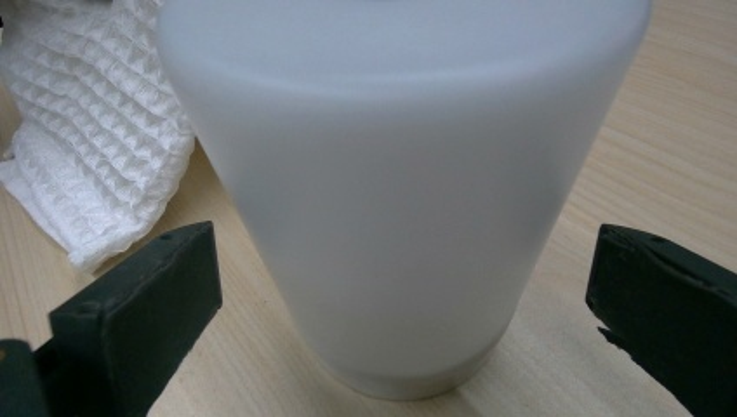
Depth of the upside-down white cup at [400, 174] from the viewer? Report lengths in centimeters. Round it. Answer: About 5 centimeters.
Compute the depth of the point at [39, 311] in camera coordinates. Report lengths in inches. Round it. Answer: 7 inches, roughly.
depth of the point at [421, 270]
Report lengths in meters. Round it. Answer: It's 0.07 meters away.
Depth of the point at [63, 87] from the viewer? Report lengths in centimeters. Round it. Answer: The camera is 21 centimeters from the point at [63, 87].
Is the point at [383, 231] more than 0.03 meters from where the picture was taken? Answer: Yes
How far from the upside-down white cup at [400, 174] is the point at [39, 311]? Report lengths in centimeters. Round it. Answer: Around 19 centimeters.
